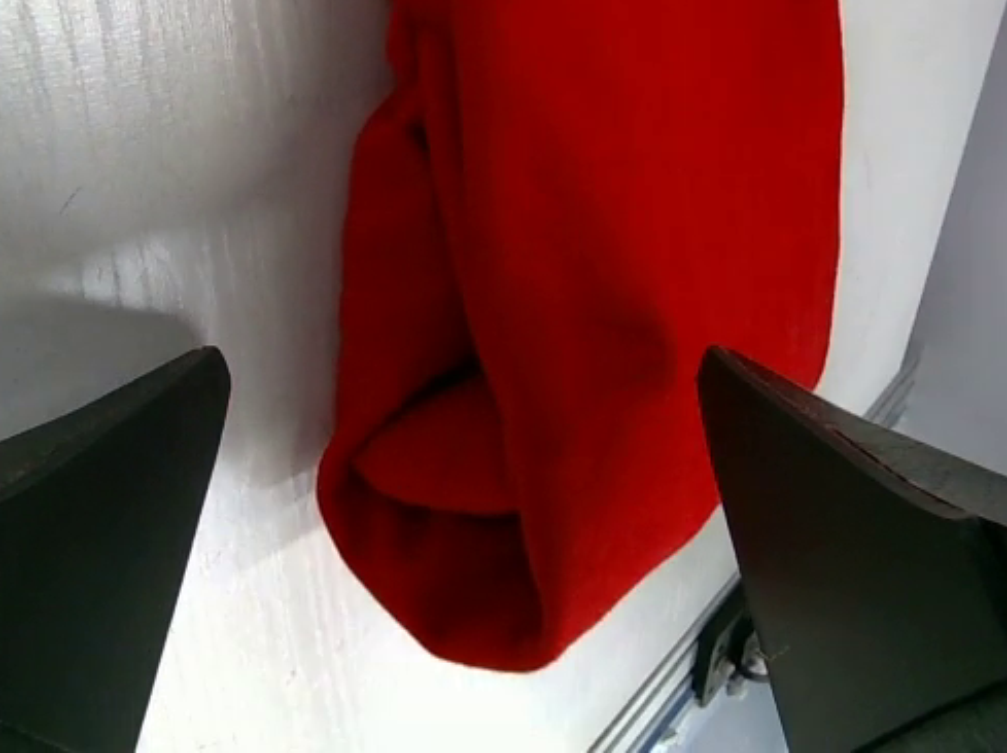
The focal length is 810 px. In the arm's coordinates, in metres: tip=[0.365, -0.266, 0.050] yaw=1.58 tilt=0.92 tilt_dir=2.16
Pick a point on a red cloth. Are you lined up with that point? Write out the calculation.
Red cloth: at (594, 192)
Spot straight below the gripper: (312, 307)
Gap right in the picture ≈ 0.023 m
Gap up in the picture ≈ 0.032 m
Picture right, in the arm's axes = (cos(yaw), sin(yaw)) = (cos(1.58), sin(1.58)) = (-0.009, 1.000)
Picture up, in the arm's axes = (-sin(yaw), cos(yaw)) = (-1.000, -0.009)
Move = gap right * picture right + gap up * picture up = 0.023 * (-0.009, 1.000) + 0.032 * (-1.000, -0.009) = (-0.032, 0.023) m
Target = tip + move = (0.365, -0.266) + (-0.032, 0.023) = (0.333, -0.243) m
Length of the move = sqrt((-0.032)^2 + 0.023^2) = 0.039 m
Lined up (within 0.02 m)? 0.039 >= 0.02, so no
